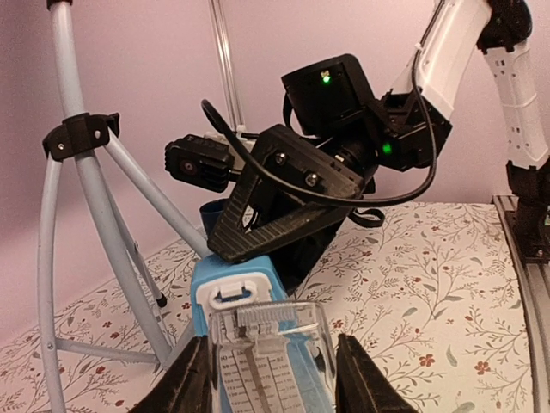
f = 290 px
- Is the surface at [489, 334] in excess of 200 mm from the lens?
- yes
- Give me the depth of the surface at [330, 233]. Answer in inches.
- 7.4 in
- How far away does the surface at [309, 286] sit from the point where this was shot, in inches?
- 17.1 in
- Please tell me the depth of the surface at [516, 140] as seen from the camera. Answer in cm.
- 32.9 cm
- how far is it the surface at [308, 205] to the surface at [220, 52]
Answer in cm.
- 85.9 cm
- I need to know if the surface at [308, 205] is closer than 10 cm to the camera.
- no
